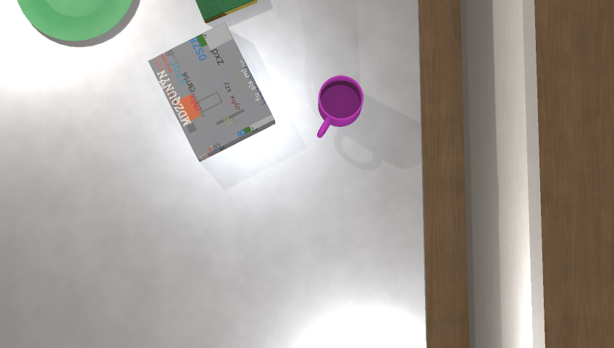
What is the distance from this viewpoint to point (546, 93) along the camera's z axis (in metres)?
3.50

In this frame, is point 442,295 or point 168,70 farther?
point 442,295

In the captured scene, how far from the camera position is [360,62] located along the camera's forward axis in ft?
9.17

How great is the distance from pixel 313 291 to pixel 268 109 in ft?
1.11

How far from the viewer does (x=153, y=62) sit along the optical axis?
2734 millimetres

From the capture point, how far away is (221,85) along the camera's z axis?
2730mm

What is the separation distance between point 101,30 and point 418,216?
67.3 cm

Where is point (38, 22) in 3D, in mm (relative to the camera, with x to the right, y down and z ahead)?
(-493, -277, 2786)

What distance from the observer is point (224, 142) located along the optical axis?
272.1 cm

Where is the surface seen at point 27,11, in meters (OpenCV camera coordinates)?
(-0.513, -0.297, 2.787)

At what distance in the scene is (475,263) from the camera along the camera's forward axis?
10.827ft

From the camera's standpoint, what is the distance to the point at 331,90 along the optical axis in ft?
9.14

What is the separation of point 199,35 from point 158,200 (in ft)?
1.01

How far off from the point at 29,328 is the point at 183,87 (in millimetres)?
518

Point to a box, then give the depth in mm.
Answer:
(212, 92), 2729 mm

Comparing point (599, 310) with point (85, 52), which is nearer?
point (85, 52)

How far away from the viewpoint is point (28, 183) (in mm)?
2775

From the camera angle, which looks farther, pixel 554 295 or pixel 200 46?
pixel 554 295
